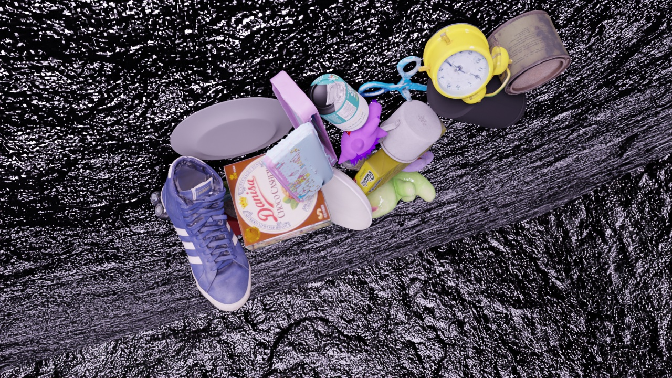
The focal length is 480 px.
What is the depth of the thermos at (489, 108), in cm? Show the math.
Edges: (428, 101), (526, 101)
True size across the view ≈ 15.2 cm
Apparent size = 526 - 428 = 98 px
Distance = focal length · true size / apparent size = 480 · 15.2 / 98 = 74.4 cm
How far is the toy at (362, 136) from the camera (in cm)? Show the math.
Edges: (380, 113), (338, 161)
True size across the view ≈ 9.5 cm
Apparent size = √((380 - 338)² + (161 - 113)²) = 64 px
Distance = focal length · true size / apparent size = 480 · 9.5 / 64 = 71.2 cm
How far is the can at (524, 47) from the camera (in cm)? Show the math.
Edges: (504, 90), (570, 58)
True size across the view ≈ 10.0 cm
Apparent size = √((570 - 504)² + (90 - 58)²) = 73 px
Distance = focal length · true size / apparent size = 480 · 10.0 / 73 = 65.8 cm
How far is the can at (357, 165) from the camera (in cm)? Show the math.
Edges: (341, 164), (365, 161)
True size across the view ≈ 4.7 cm
Apparent size = √((365 - 341)² + (164 - 161)²) = 24 px
Distance = focal length · true size / apparent size = 480 · 4.7 / 24 = 94.0 cm
